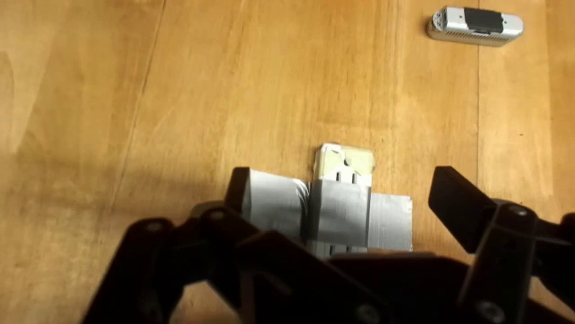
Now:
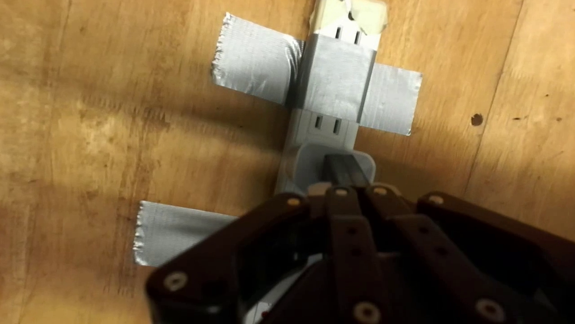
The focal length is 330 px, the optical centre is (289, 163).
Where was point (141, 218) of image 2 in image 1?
out of view
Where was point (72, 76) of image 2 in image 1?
[120, 232]
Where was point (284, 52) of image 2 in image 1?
[295, 193]
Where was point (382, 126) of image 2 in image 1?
[387, 245]
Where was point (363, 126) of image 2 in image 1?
[370, 247]
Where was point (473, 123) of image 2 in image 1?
hidden
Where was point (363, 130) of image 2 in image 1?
[371, 250]
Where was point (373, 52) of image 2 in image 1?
[368, 188]
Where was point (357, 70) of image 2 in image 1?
[358, 203]
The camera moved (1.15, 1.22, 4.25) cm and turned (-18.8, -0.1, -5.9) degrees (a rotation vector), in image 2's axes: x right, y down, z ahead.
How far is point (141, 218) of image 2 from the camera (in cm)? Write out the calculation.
Match in image 1: out of view, so can't triangulate
Depth by eye ~ 23.8 cm
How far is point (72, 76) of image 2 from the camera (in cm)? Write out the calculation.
Match in image 1: (120, 232)
Lens distortion: small
Without the rotation = (120, 232) rotated by (18.8, 0.1, 5.9) degrees = (121, 105)
Shift in x = 121 - 72 = 49 px
Pixels from centre = 121 - 289 = -168 px
Depth = (focal length * move right - pixels from centre * move ahead) / shift = (330 * 1.15 - (-168) * 4.25) / 49 = (379.5 - (-714)) / 49 = 1093.5 / 49 = 22.3 cm
